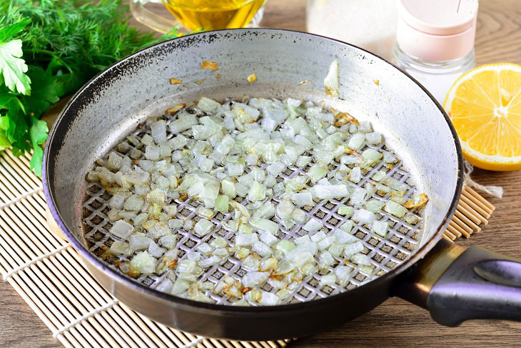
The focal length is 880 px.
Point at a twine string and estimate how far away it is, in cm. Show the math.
Position in the image: (479, 186)
Edge pixels: (464, 171), (502, 197)
Span in pixels = √((502 - 464)² + (197 - 171)²) = 46 px
Actual span ≈ 3.1 cm
Depth = focal length · actual span / span in pixels = 880 · 3.1 / 46 = 59.3 cm
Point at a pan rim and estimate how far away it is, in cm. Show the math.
Position in the image: (236, 308)
Edge pixels: (45, 196), (453, 208)
Span in pixels = √((453 - 45)² + (208 - 196)²) = 408 px
Actual span ≈ 22.0 cm
Depth = focal length · actual span / span in pixels = 880 · 22.0 / 408 = 47.5 cm
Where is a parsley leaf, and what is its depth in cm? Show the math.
Position in the image: (36, 142)
Edge pixels: (36, 174), (38, 119)
Span in pixels = √((38 - 36)² + (174 - 119)²) = 55 px
Actual span ≈ 3.8 cm
Depth = focal length · actual span / span in pixels = 880 · 3.8 / 55 = 60.8 cm
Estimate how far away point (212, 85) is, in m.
0.66
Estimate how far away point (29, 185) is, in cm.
62.0
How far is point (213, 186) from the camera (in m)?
0.57
